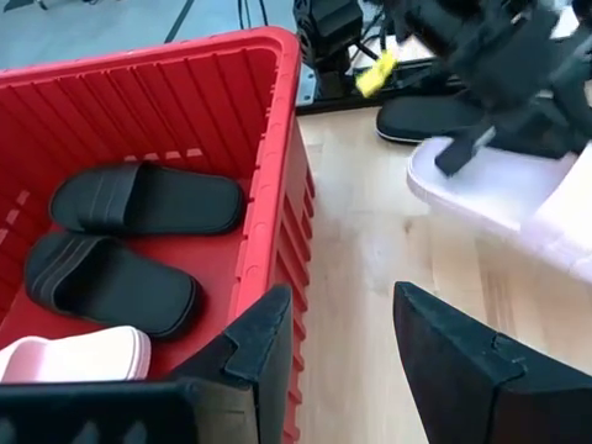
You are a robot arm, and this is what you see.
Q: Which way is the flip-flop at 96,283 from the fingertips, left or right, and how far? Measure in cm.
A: 26.0 centimetres left
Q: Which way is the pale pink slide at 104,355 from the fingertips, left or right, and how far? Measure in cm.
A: 21.3 centimetres left
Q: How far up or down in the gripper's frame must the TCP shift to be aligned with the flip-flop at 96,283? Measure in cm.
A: 16.9 centimetres down
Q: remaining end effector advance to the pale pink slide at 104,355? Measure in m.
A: 0.231 metres
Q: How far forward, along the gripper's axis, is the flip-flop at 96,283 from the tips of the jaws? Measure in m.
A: 0.322 metres
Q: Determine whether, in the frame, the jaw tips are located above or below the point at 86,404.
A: above
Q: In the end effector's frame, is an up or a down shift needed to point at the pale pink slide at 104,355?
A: down
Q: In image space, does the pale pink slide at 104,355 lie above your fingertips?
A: no
